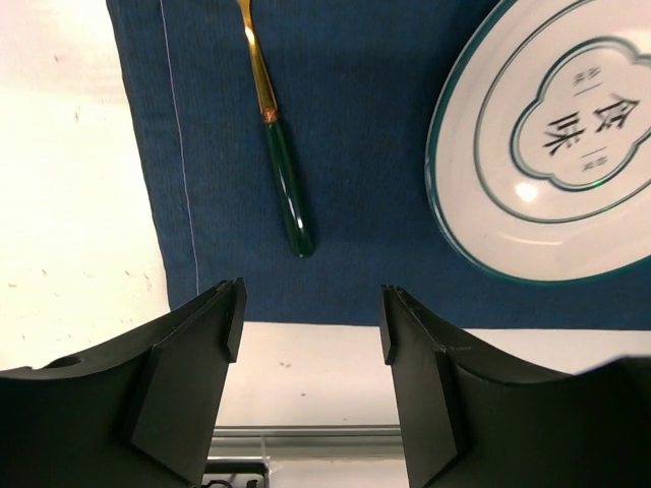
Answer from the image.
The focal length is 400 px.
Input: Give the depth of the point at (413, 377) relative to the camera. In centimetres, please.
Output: 10.0
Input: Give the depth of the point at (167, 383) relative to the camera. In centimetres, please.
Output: 8.8
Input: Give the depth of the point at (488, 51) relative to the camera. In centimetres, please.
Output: 17.7
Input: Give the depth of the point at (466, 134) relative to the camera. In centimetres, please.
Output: 19.9
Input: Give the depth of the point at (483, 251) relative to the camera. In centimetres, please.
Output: 23.1
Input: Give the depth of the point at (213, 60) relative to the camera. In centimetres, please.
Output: 18.1
